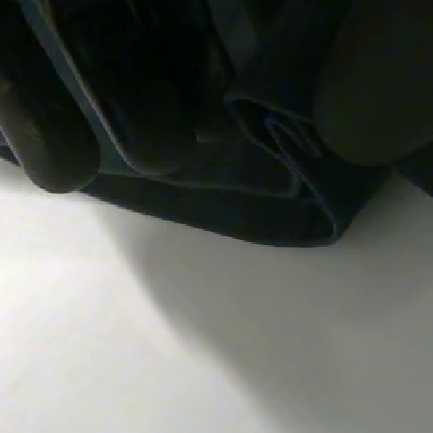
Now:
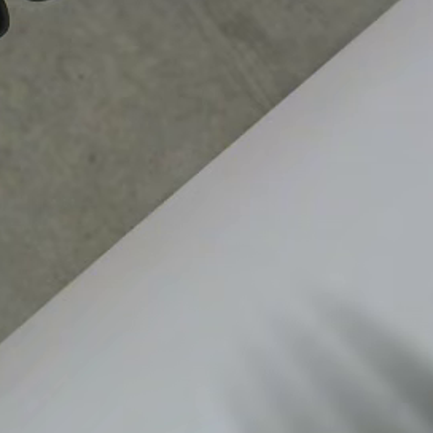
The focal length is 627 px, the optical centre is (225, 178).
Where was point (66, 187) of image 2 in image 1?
out of view
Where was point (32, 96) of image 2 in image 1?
out of view
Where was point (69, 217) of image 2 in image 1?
out of view
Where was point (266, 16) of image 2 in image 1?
out of view
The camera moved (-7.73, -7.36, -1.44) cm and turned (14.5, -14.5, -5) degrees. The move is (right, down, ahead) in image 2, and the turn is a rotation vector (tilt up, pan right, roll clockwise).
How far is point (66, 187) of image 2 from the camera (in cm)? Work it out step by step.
Same point in image 1: out of view, so can't triangulate
Depth ≈ 74.9 cm
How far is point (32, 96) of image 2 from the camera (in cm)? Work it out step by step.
Same point in image 1: out of view, so can't triangulate
Depth ≈ 71.9 cm
